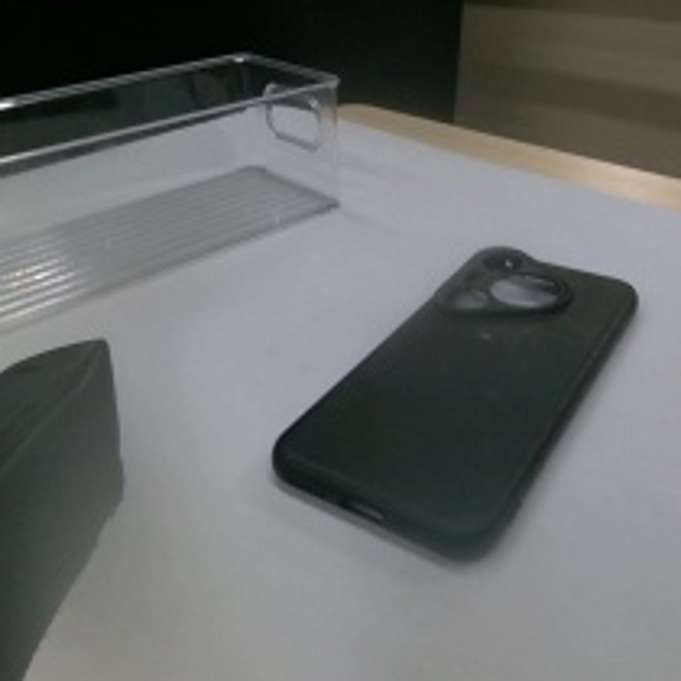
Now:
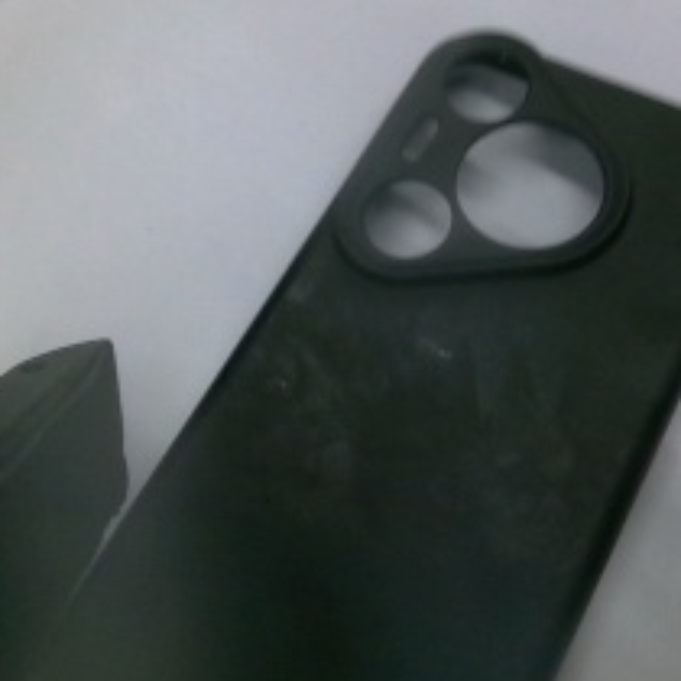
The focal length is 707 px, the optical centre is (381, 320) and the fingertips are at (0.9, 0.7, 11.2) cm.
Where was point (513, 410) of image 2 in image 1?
[522, 352]
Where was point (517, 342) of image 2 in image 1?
[523, 334]
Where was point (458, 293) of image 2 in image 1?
[494, 320]
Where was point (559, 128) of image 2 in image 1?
[537, 276]
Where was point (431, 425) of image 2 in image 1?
[483, 356]
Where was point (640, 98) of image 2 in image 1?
[574, 270]
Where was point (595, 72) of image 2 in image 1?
[552, 260]
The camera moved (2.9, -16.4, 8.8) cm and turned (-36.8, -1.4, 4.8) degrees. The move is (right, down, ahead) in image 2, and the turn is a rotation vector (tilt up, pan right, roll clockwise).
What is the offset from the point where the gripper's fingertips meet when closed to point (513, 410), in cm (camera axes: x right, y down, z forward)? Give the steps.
Match in image 1: (522, 352)
Lens distortion: small
With the camera's turn undone = (522, 352) rotated by (36.8, 1.4, -4.8) degrees = (553, -179)
Parallax in y = -179 − 410 = -589 px
Pixels from centre = -179 − 320 = -499 px
Depth = (focal length × move down − pixels from centre × move ahead) ÷ parallax = (707 × (-16.4) − (-499) × 8.8) ÷ (-589) = (-11594.8 − (-4391.2)) ÷ (-589) = -7203.6 ÷ (-589) = 12.2 cm
Right of the camera = (x − centre x) × depth ÷ focal length = (513 − 381) × 12.2 ÷ 707 = 2.3 cm
Down from the camera = (y − centre y) × depth ÷ focal length = (410 − 320) × 12.2 ÷ 707 = 1.6 cm
From the fingertips = (right, down, depth) − fingertips = (2.3, 1.6, 12.2) − (0.9, 0.7, 11.2) = (1.4, 0.9, 1.0) cm
Would the fingertips close on that exact spot? maybe
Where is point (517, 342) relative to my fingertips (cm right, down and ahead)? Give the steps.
Match in image 1: (523, 334)
Lens distortion: small
With the camera's turn undone = (523, 334) rotated by (36.8, 1.4, -4.8) degrees = (556, -206)
Parallax in y = -206 − 342 = -548 px
Pixels from centre = -206 − 320 = -526 px
Depth = (focal length × move down − pixels from centre × move ahead) ÷ parallax = (707 × (-16.4) − (-526) × 8.8) ÷ (-548) = (-11594.8 − (-4628.8)) ÷ (-548) = -6966 ÷ (-548) = 12.7 cm
Right of the camera = (x − centre x) × depth ÷ focal length = (517 − 381) × 12.7 ÷ 707 = 2.4 cm
Down from the camera = (y − centre y) × depth ÷ focal length = (342 − 320) × 12.7 ÷ 707 = 0.4 cm
From the fingertips = (right, down, depth) − fingertips = (2.4, 0.4, 12.7) − (0.9, 0.7, 11.2) = (1.5, -0.3, 1.5) cm
Would the fingertips close on that exact spot? maybe
